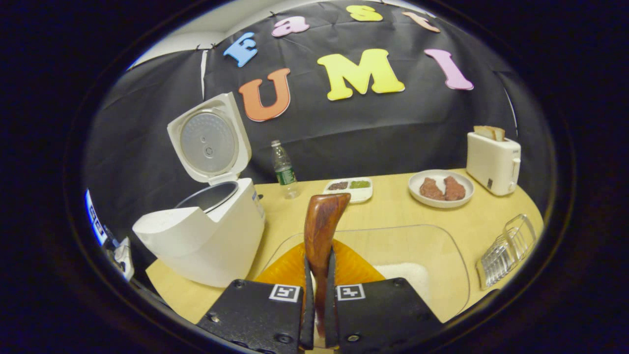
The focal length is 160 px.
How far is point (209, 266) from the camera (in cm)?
13.9
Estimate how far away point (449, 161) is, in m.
0.544
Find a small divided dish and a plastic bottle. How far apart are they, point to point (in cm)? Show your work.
Small divided dish: pixel (361, 193), depth ≈ 46.1 cm
Plastic bottle: pixel (282, 166), depth ≈ 50.7 cm
Gap in the image plane ≈ 26.4 cm
Depth gap = 50.7 - 46.1 = 4.6 cm
Distance = sqrt(gap in the image plane^2 + depth gap^2) = sqrt(26.4^2 + 4.6^2) = 26.8 cm
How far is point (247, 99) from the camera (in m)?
0.690
